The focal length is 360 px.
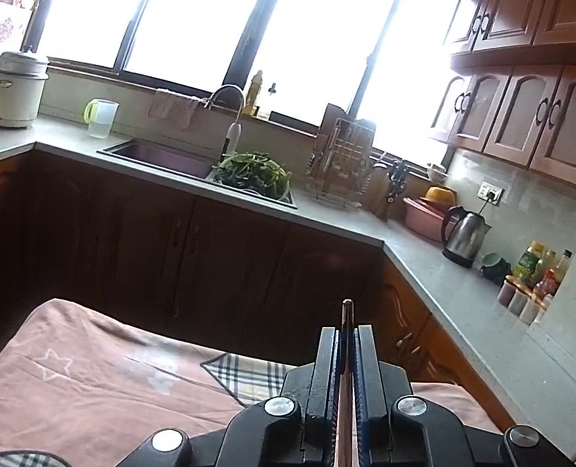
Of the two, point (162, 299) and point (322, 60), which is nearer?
point (162, 299)

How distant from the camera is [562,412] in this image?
0.525 m

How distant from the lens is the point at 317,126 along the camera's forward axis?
6.166 ft

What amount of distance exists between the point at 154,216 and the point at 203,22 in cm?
116.9

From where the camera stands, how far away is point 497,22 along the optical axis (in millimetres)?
1161

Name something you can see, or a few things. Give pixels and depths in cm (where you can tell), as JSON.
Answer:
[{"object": "thin chopstick", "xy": [342, 447]}, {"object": "pink cloth", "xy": [64, 388], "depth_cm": 37.6}]

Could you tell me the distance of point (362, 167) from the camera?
1.655m

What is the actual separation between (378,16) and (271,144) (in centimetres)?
97.6

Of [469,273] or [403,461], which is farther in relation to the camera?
[469,273]

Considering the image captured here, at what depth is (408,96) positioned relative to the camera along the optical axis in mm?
1923

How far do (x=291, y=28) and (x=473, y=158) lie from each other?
1.242 m

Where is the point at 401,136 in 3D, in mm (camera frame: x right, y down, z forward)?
(641, -566, 1987)

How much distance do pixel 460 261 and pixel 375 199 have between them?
1.764 feet

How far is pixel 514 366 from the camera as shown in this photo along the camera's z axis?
679 millimetres

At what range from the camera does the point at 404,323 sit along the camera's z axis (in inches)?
41.63

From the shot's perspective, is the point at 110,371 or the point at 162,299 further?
the point at 162,299

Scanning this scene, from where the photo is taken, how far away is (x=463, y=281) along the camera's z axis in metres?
1.186

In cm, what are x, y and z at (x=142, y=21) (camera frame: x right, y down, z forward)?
(-85.0, -116.7, 167.3)
